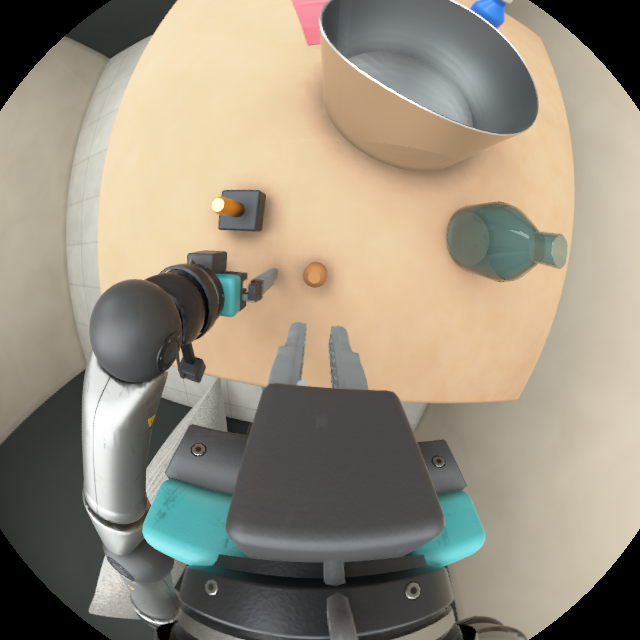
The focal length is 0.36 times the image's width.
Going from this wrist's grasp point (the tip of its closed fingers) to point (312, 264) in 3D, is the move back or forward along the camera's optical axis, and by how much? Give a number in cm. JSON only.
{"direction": "forward", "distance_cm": 14.2}

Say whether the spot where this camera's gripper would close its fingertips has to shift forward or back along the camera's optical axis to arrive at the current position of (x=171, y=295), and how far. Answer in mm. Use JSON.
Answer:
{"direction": "back", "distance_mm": 23}

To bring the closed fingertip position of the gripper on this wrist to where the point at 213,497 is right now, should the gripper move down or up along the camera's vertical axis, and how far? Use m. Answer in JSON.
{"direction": "down", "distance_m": 0.029}

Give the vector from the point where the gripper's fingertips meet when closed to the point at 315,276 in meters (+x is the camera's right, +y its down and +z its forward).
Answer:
(-0.004, -0.068, 0.133)

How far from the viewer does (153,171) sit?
0.921 ft

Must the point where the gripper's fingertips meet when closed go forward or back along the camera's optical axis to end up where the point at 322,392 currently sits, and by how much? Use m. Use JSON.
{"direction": "back", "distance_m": 0.121}

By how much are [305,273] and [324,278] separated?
2.7 cm

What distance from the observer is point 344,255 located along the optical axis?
13.09 inches

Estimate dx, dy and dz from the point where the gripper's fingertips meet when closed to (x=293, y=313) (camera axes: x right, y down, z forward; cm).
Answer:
(-4.1, -2.1, 19.9)

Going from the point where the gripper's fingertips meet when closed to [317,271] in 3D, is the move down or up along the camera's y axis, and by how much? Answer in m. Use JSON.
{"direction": "up", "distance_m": 0.075}

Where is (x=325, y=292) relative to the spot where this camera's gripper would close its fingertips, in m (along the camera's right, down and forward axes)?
(0.010, -0.053, 0.185)

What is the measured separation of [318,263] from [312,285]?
3.5cm

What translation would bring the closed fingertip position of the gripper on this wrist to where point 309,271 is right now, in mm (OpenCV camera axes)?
(-12, -75, 134)

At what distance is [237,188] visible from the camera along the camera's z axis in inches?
11.78

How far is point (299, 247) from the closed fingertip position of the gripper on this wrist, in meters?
0.20

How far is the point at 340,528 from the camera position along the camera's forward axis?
0.068 ft

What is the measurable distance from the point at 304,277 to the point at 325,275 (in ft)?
0.10

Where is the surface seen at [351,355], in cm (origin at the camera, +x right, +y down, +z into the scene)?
(1.8, 2.0, 12.7)

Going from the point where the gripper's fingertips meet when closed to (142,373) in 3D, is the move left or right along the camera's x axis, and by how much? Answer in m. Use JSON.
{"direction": "left", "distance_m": 0.104}

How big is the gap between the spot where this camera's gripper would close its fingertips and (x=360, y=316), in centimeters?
20.8
